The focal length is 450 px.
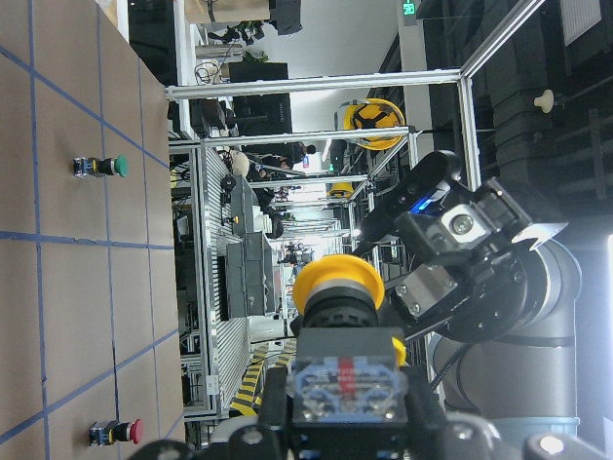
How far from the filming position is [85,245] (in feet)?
2.535

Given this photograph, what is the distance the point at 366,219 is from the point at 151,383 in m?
0.918

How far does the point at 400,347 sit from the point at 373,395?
32 mm

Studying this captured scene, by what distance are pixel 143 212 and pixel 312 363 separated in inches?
40.67

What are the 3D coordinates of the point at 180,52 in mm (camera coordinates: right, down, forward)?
(-496, -703, 1780)

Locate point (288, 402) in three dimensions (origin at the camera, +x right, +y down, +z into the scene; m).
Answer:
(-0.005, 0.050, 0.130)

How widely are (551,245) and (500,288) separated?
0.122 m

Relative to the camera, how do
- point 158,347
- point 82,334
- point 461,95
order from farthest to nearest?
point 461,95 → point 158,347 → point 82,334

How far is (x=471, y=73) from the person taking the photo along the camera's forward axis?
135.2cm

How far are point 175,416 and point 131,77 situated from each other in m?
0.894

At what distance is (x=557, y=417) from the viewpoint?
353 millimetres

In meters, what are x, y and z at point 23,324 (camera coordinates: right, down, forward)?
(-0.367, 0.122, 0.586)

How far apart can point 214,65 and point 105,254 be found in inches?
61.21

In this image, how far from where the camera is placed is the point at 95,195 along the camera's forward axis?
2.705ft

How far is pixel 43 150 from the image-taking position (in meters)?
0.659

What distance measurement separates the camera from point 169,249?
4.235ft

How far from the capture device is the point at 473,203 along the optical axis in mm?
213

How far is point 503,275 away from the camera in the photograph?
0.844ft

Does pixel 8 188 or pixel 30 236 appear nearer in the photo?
pixel 8 188

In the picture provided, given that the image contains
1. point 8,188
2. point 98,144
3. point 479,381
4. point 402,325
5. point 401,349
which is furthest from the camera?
point 98,144

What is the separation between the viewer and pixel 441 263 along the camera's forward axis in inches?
7.67

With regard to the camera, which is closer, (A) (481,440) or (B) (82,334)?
(A) (481,440)

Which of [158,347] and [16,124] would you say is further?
[158,347]
